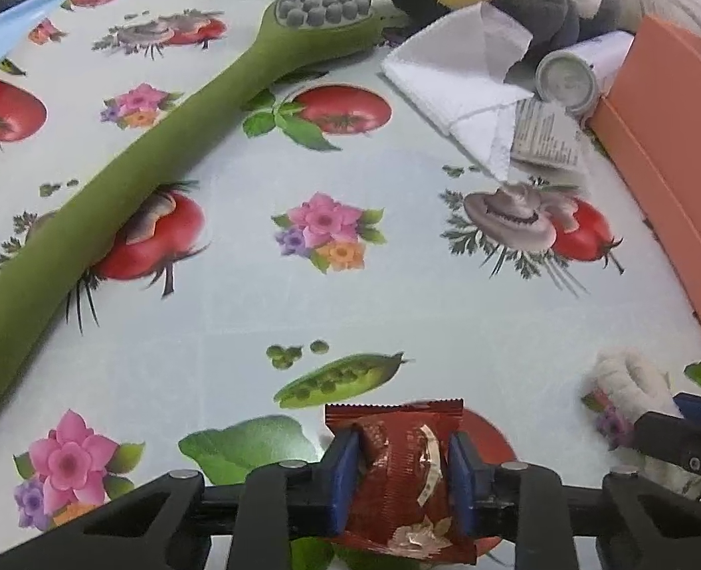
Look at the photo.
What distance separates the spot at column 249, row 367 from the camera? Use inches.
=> Estimated at 7.9 inches.
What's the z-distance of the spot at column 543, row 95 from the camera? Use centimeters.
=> I'd estimate 39.6 centimeters.
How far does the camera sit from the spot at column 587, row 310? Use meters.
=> Roughly 0.247 meters.
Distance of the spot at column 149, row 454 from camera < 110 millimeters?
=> nope
